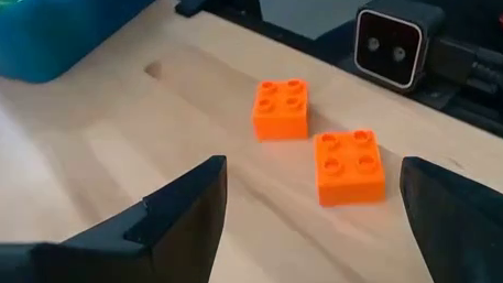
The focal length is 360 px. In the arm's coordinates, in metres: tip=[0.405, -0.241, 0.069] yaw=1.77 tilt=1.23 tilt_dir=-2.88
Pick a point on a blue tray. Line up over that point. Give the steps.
Blue tray: pixel (37, 2)
Where the gripper would land: (330, 281)
Offset right in the image ≈ -0.199 m
Offset up in the image ≈ 0.188 m
Image right, in the arm's axes = (cos(yaw), sin(yaw)) = (cos(1.77), sin(1.77)) = (-0.198, 0.980)
Image up, in the arm's axes = (-sin(yaw), cos(yaw)) = (-0.980, -0.198)
Move = offset right * image right + offset up * image up = -0.199 * (-0.198, 0.980) + 0.188 * (-0.980, -0.198) = (-0.145, -0.232) m
Target = tip + move = (0.405, -0.241) + (-0.145, -0.232) = (0.260, -0.473) m
Length of the move = sqrt((-0.145)^2 + (-0.232)^2) = 0.274 m
Lined up before moving (within 0.02 m)? 0.274 >= 0.02, so no
